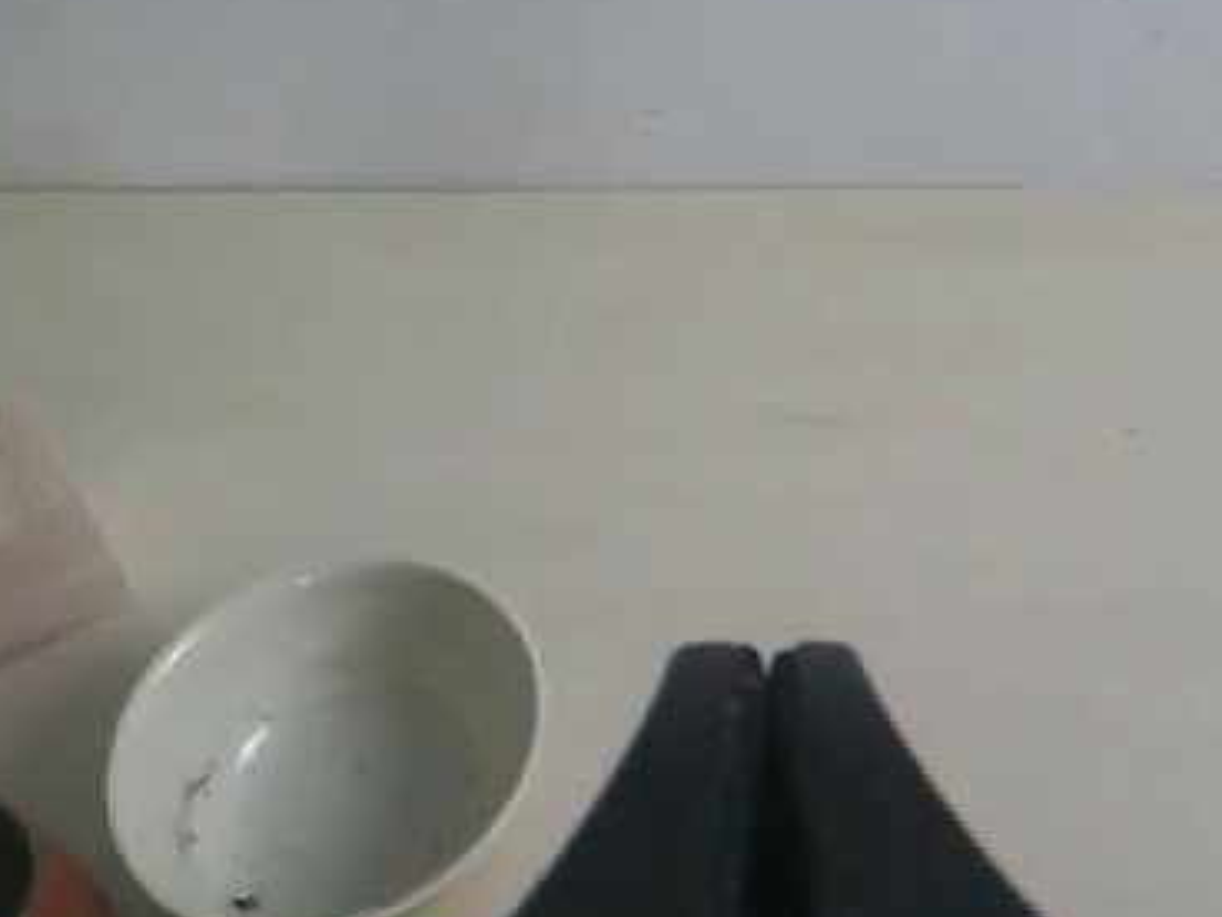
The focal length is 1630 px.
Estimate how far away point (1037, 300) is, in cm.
67.0
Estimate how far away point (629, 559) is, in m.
0.58
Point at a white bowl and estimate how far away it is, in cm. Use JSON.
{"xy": [327, 742], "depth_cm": 52.7}
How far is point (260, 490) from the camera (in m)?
0.62
